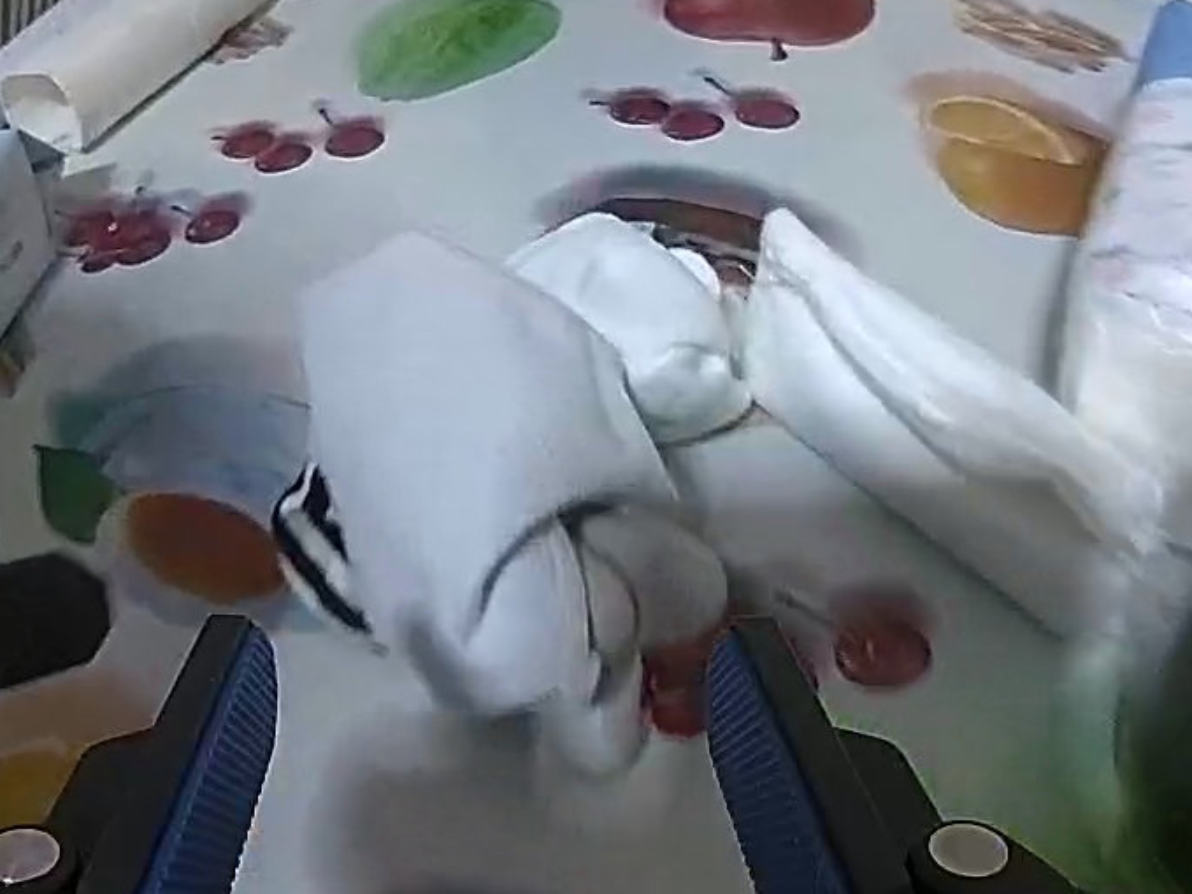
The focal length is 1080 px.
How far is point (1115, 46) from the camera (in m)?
0.34
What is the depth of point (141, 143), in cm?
39.5
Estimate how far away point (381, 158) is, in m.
0.35
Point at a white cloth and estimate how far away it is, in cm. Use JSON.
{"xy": [511, 522], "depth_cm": 15.9}
